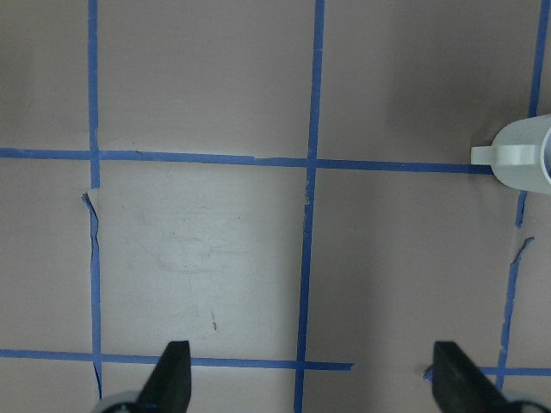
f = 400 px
* **the cup @ (517, 157) L/R:** right
* **TCP vertical move in camera frame for the cup @ (517, 157):** up
* **gripper advance to level with the cup @ (517, 157):** 214 millimetres
